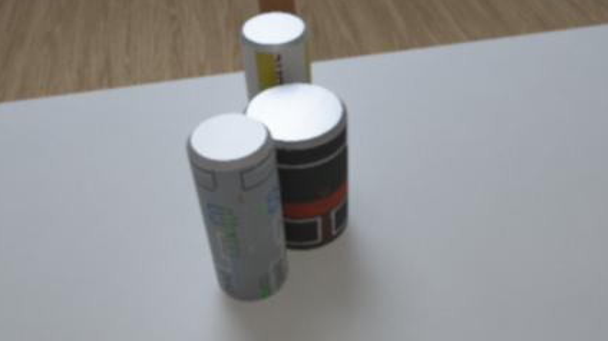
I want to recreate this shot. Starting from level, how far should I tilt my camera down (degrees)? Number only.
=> 41
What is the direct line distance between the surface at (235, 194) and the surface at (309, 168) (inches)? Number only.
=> 2.7
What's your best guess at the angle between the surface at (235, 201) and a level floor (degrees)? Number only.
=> 90
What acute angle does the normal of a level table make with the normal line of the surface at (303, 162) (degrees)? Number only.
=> 90
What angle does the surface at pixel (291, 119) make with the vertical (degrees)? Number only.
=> 90
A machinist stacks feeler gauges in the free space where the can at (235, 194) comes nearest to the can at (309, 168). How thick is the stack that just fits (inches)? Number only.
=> 0.2
